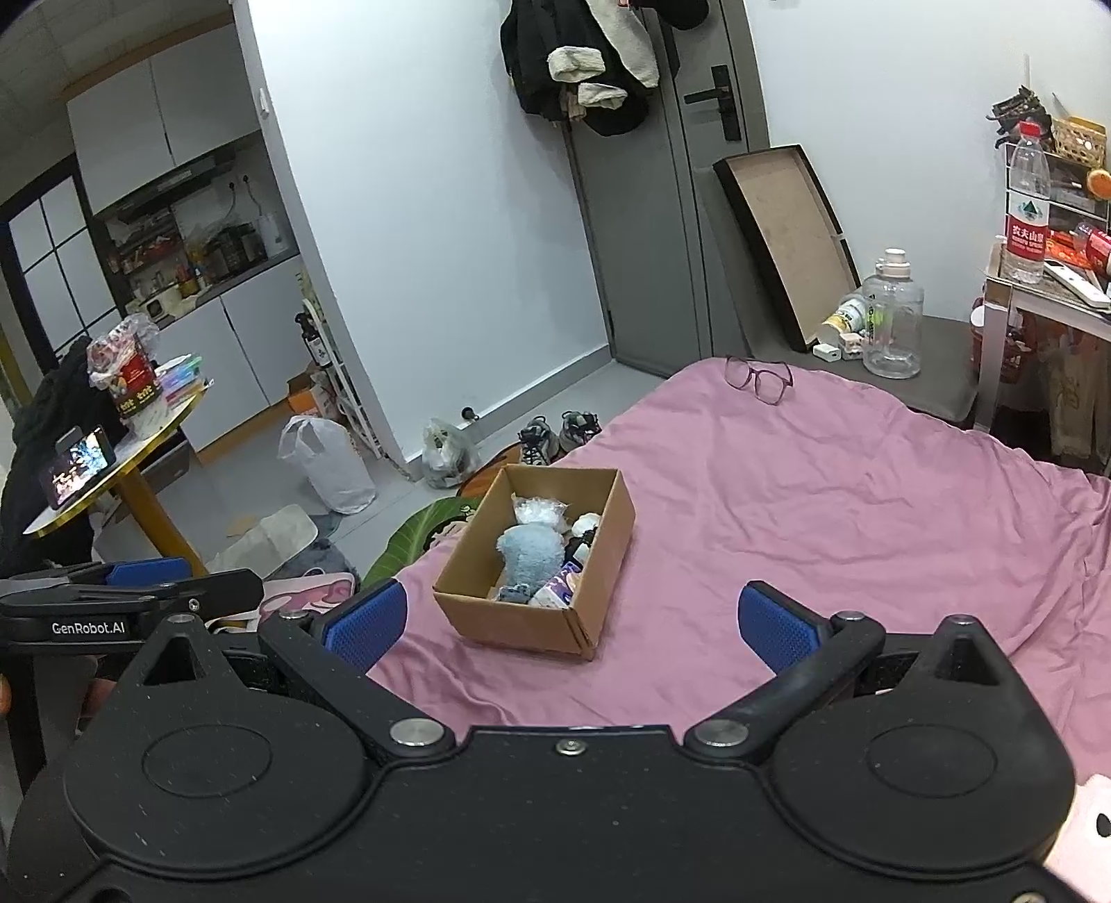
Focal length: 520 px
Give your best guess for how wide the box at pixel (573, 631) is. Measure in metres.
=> roughly 0.179 m
